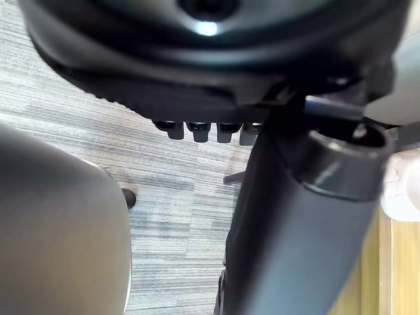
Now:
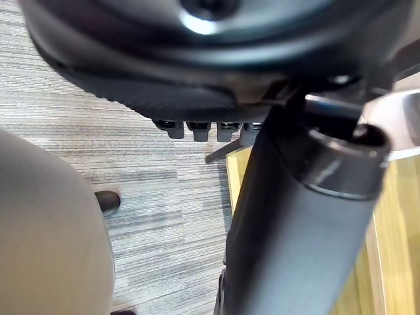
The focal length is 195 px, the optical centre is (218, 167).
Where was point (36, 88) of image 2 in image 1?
hidden
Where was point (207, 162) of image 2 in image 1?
[224, 182]
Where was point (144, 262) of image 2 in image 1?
[142, 268]
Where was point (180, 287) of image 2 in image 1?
[171, 303]
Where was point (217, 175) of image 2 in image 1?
[232, 197]
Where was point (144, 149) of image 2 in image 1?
[169, 158]
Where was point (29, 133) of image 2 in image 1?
[71, 122]
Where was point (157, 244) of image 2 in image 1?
[159, 253]
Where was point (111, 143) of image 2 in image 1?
[141, 146]
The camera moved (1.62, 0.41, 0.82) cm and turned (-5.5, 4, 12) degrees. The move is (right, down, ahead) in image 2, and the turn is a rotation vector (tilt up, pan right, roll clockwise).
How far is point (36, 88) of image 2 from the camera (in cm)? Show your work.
In image 1: hidden, so can't triangulate
Depth by eye ≈ 45.6 cm
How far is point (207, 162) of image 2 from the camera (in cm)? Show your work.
In image 1: (224, 182)
Lens distortion: small
Corrected for the turn = (224, 182) rotated by (5.5, -4, -12) degrees = (212, 163)
Disparity in x = 212 - 207 = 5 px, too small to triangulate
Depth by eye ≈ 63.3 cm
